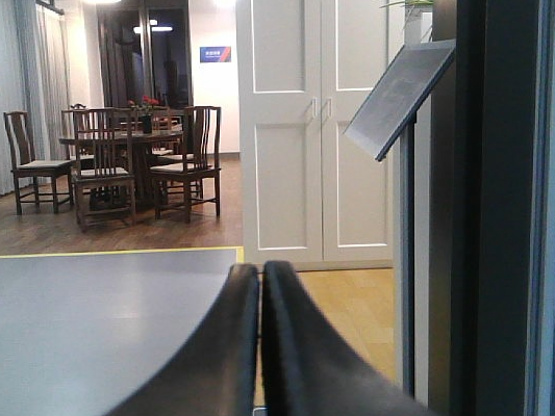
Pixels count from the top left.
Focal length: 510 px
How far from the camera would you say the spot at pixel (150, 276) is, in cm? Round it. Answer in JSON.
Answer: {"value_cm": 324}
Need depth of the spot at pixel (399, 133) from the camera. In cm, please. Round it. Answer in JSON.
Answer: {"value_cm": 76}
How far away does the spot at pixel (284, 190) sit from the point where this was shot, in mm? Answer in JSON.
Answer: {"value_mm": 3226}
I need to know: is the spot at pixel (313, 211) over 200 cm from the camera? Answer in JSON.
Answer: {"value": true}
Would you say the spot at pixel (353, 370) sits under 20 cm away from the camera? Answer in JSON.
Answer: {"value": true}
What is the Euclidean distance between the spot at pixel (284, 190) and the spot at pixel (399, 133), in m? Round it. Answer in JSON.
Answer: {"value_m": 2.47}
